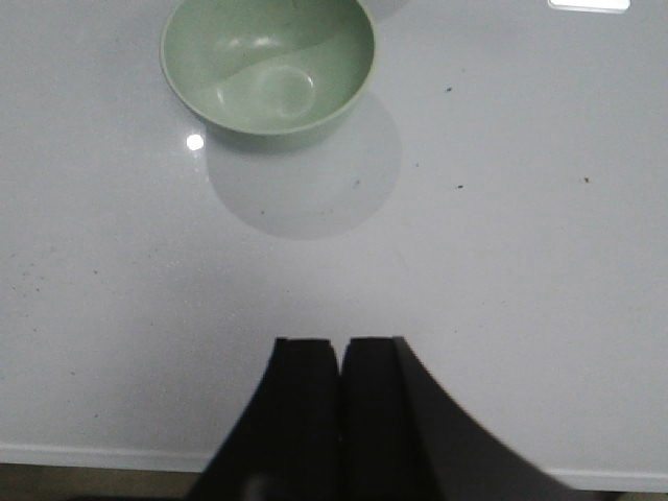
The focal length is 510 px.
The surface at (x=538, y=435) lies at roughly 29 cm from the camera.
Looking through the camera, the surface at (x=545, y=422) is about 30 cm away.
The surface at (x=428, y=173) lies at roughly 35 cm from the camera.
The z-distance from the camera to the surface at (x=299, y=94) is 38 cm.
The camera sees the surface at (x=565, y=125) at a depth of 37 cm.
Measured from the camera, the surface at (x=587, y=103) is 38 cm away.
